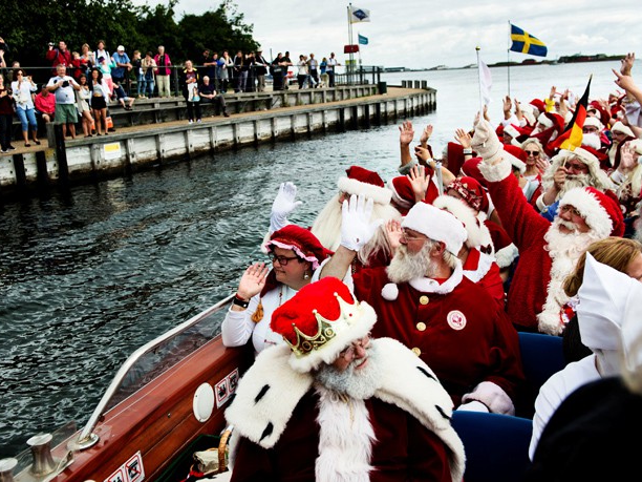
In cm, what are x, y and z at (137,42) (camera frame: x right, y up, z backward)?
(-968, 1048, -3246)

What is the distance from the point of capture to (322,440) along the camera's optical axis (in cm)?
194

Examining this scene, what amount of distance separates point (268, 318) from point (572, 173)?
109 inches

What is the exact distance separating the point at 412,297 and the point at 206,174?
48.5 ft

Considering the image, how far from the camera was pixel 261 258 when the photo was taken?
32.2ft

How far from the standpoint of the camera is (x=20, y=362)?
20.8ft

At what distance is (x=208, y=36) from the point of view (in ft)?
154

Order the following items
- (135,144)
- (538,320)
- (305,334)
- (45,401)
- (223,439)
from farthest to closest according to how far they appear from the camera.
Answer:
(135,144) > (45,401) > (538,320) > (223,439) > (305,334)

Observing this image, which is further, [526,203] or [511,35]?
[511,35]

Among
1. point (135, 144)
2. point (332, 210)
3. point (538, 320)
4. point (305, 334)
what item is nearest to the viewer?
point (305, 334)

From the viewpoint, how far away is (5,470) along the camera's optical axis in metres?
2.04

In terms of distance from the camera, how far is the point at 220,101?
22.4m

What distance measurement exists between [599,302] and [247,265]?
27.0 ft

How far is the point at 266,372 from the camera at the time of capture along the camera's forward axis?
2.03 m

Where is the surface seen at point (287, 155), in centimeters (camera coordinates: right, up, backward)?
(-113, 290, -2107)

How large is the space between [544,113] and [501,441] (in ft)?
27.0

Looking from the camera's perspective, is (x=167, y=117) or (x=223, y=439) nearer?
(x=223, y=439)

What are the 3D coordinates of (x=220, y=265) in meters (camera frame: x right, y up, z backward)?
(-1.56, -0.37, -9.56)

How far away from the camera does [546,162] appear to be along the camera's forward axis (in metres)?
6.13

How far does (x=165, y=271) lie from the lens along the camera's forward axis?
9.12m

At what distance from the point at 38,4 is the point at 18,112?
38.6 feet

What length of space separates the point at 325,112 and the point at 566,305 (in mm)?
25242

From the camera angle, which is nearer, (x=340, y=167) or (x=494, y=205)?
(x=494, y=205)
